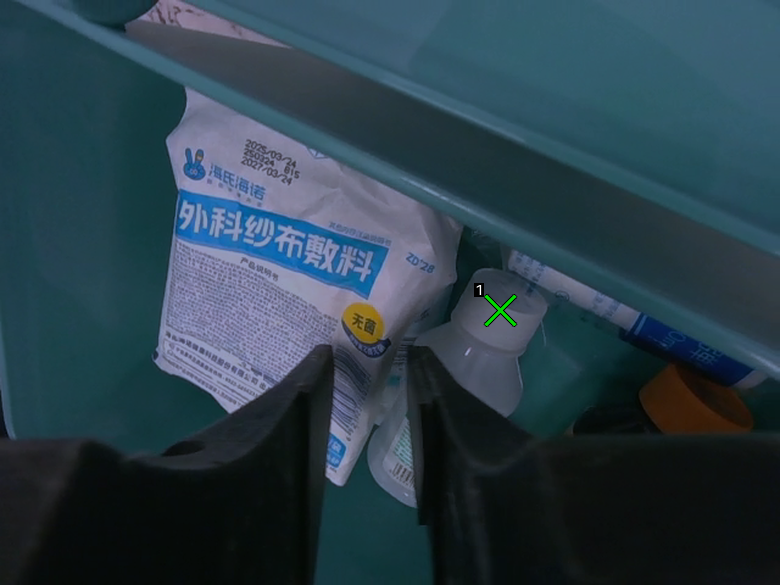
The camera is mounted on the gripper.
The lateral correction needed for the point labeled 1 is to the right.
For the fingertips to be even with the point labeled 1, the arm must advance 1.5 cm.
